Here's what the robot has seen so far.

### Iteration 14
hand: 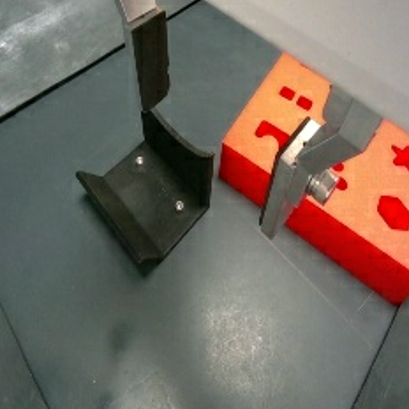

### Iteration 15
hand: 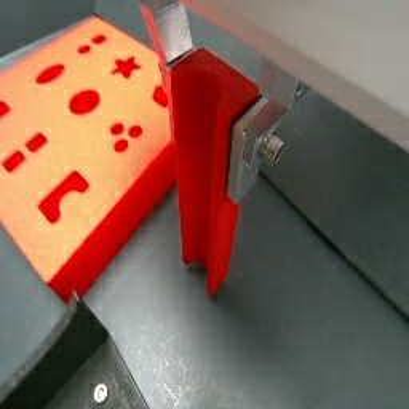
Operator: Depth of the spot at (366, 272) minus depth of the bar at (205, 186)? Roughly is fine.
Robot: 7 cm
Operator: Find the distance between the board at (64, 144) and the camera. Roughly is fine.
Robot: 26 cm
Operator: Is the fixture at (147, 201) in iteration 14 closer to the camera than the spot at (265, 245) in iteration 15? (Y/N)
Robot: N
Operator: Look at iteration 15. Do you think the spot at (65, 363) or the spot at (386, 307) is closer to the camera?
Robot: The spot at (65, 363)
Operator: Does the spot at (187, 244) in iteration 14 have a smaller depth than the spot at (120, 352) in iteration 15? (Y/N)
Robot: N
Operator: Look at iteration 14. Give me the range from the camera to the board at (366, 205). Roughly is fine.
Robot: 30 cm
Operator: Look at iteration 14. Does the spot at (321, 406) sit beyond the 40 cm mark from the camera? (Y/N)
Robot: N
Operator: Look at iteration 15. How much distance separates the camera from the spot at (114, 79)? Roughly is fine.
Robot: 31 cm
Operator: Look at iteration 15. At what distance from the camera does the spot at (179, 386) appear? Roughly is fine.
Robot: 21 cm
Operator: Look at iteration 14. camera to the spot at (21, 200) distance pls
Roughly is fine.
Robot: 34 cm
